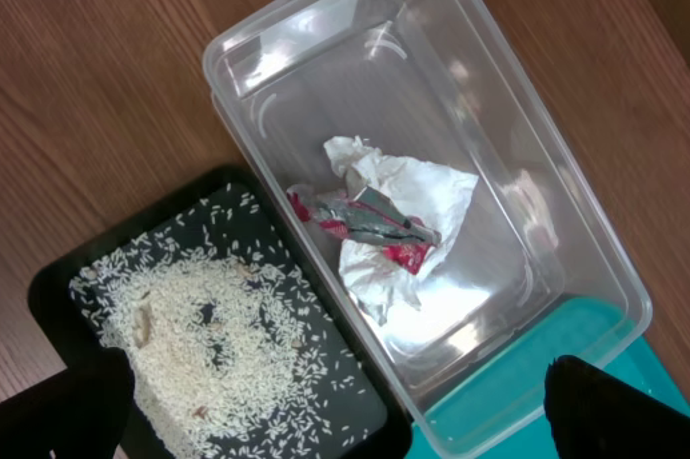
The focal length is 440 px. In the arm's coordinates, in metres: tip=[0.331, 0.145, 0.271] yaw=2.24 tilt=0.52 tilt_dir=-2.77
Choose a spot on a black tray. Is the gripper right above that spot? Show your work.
Black tray: pixel (68, 327)
Where the gripper would land: (286, 273)
Offset right in the image ≈ -0.170 m
Offset up in the image ≈ -0.043 m
Image right, in the arm's axes = (cos(yaw), sin(yaw)) = (cos(2.24), sin(2.24)) = (-0.620, 0.784)
Image up, in the arm's axes = (-sin(yaw), cos(yaw)) = (-0.784, -0.620)
Move = offset right × image right + offset up × image up = -0.170 × (-0.620, 0.784) + (-0.043) × (-0.784, -0.620) = (0.139, -0.107) m
New position = tip + move = (0.331, 0.145) + (0.139, -0.107) = (0.470, 0.038) m
Length of the move = √(0.139² + (-0.107)²) = 0.175 m
Lined up (within 0.02 m)? 0.175 ≥ 0.02, so no
